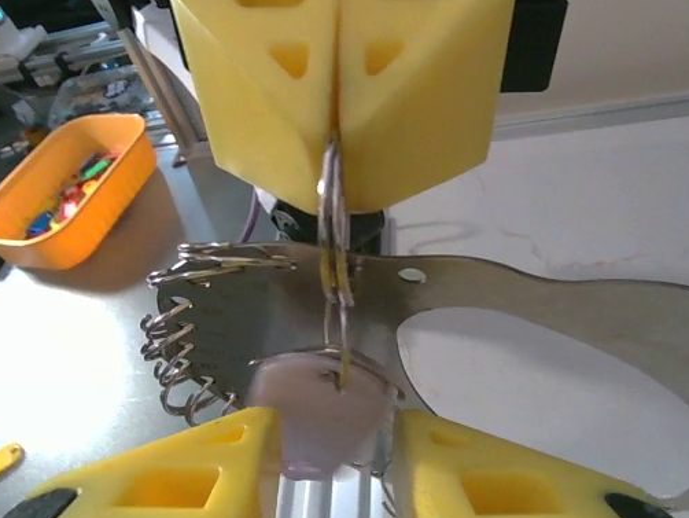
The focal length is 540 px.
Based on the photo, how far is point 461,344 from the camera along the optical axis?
472mm

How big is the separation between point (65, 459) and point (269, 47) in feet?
1.696

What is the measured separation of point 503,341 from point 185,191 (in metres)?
0.448

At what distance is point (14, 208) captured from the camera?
691mm

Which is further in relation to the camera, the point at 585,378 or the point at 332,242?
the point at 585,378

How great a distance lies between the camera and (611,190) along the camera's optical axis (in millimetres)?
552

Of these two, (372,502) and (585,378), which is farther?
(585,378)

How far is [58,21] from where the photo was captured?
1147 millimetres

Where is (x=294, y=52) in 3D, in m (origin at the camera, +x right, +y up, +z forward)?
(-0.007, 0.027, 0.069)

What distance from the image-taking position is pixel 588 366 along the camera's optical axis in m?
0.436

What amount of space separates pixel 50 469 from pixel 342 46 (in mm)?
527

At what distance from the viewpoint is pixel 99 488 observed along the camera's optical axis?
0.213ft

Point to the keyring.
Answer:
(335,234)

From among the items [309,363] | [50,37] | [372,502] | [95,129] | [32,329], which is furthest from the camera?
[50,37]

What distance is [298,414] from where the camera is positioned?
9.6 centimetres

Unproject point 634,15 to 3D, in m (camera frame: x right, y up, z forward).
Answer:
(0.338, 0.283, 0.623)

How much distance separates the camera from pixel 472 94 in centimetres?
7.9

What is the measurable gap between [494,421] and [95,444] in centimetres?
34.7
